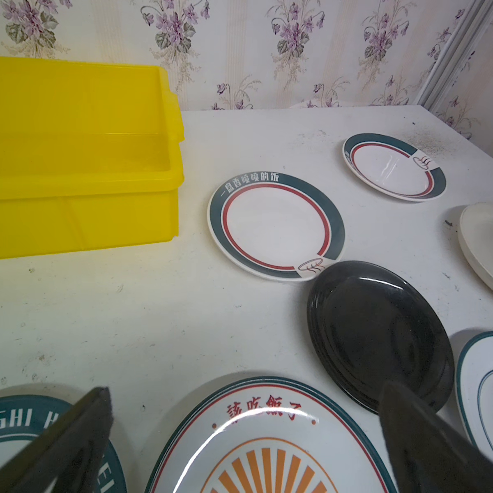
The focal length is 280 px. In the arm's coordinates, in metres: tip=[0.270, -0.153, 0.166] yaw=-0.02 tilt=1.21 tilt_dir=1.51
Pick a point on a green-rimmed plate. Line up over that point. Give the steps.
Green-rimmed plate: at (276, 223)
Spot straight below the gripper: (220, 463)
Error right in the picture ≈ 0.058 m
Error up in the picture ≈ 0.240 m
Picture right, in the arm's axes = (cos(yaw), sin(yaw)) = (cos(-0.02), sin(-0.02)) = (1.000, -0.020)
Picture up, in the arm's axes = (-sin(yaw), cos(yaw)) = (0.020, 1.000)
Move = error right × picture right + error up × picture up = 0.058 × (1.000, -0.020) + 0.240 × (0.020, 1.000) = (0.063, 0.239) m
Target = tip + move = (0.270, -0.153) + (0.063, 0.239) = (0.333, 0.086) m
Distance to move = √(0.063² + 0.239²) = 0.247 m
Lined up already (within 0.02 m)? 0.247 ≥ 0.02, so no
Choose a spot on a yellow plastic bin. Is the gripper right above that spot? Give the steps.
Yellow plastic bin: at (19, 156)
Spot straight below the gripper: (220, 463)
Error right in the picture ≈ -0.291 m
Error up in the picture ≈ 0.308 m
Picture right, in the arm's axes = (cos(yaw), sin(yaw)) = (cos(-0.02), sin(-0.02)) = (1.000, -0.020)
Picture up, in the arm's axes = (-sin(yaw), cos(yaw)) = (0.020, 1.000)
Move = error right × picture right + error up × picture up = -0.291 × (1.000, -0.020) + 0.308 × (0.020, 1.000) = (-0.285, 0.314) m
Target = tip + move = (0.270, -0.153) + (-0.285, 0.314) = (-0.015, 0.161) m
Distance to move = √((-0.285)² + 0.314²) = 0.424 m
Lined up (within 0.02 m)? 0.424 ≥ 0.02, so no
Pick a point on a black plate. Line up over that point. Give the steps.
Black plate: at (377, 331)
Spot straight below the gripper: (220, 463)
Error right in the picture ≈ 0.160 m
Error up in the picture ≈ 0.106 m
Picture right, in the arm's axes = (cos(yaw), sin(yaw)) = (cos(-0.02), sin(-0.02)) = (1.000, -0.020)
Picture up, in the arm's axes = (-sin(yaw), cos(yaw)) = (0.020, 1.000)
Move = error right × picture right + error up × picture up = 0.160 × (1.000, -0.020) + 0.106 × (0.020, 1.000) = (0.162, 0.103) m
Target = tip + move = (0.270, -0.153) + (0.162, 0.103) = (0.432, -0.050) m
Distance to move = √(0.162² + 0.103²) = 0.192 m
Lined up already (within 0.02 m)? 0.192 ≥ 0.02, so no
